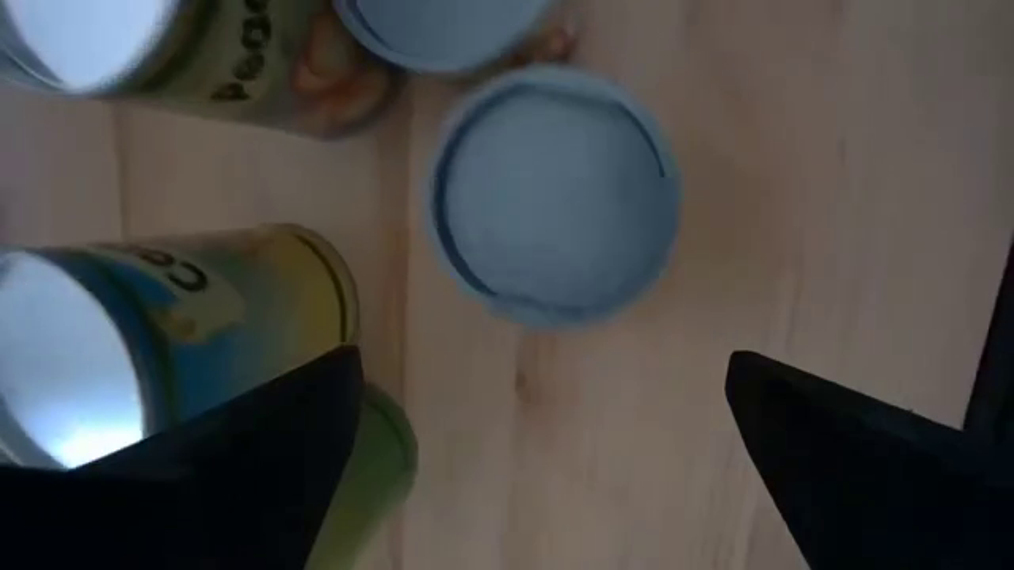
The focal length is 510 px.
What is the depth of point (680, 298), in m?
0.181
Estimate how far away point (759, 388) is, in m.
0.097
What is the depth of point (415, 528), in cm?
22.7
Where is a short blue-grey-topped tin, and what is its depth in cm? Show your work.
Location: (555, 184)
Edges: (517, 321), (593, 76)
Apparent size = sqrt((593 - 517)^2 + (321 - 76)^2) = 257 px
Physical size: about 6.5 cm
Depth = focal length * physical size / apparent size = 510 * 6.5 / 257 = 12.9 cm
